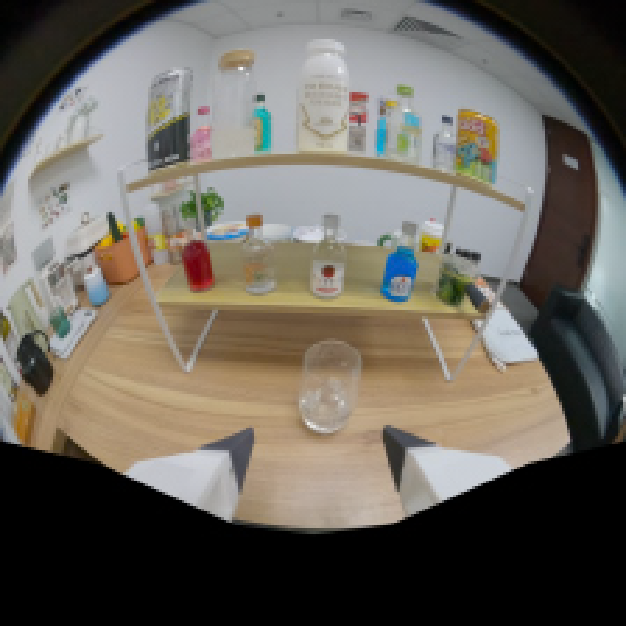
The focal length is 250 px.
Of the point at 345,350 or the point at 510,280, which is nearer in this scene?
the point at 345,350

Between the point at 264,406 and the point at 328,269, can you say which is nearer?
the point at 328,269

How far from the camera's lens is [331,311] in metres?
0.290

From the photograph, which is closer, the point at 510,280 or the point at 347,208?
the point at 347,208

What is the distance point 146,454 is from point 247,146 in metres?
0.427

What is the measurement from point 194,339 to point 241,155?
371 millimetres

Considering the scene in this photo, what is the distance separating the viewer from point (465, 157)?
0.184 m

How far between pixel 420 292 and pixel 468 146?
211 millimetres

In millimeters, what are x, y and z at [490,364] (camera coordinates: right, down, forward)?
(378, 107, 411)

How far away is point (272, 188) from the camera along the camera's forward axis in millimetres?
1835

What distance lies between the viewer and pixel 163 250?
68.5 centimetres

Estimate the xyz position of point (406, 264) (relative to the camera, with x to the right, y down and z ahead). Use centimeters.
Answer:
(10.9, -5.9, 26.6)

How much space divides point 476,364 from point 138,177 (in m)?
1.629

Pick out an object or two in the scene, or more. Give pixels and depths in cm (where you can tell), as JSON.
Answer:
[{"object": "red bottle", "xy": [197, 261], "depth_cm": 27.8}, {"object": "wooden table", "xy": [141, 398], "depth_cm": 33.1}, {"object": "dark chair", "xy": [579, 350]}, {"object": "orange pot", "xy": [118, 258], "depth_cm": 55.7}, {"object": "dark box", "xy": [169, 121]}, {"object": "large white jug", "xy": [322, 99]}]

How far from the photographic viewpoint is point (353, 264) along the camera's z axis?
0.374 metres

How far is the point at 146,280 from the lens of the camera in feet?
0.865

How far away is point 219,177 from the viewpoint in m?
1.752

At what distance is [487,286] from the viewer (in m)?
0.672
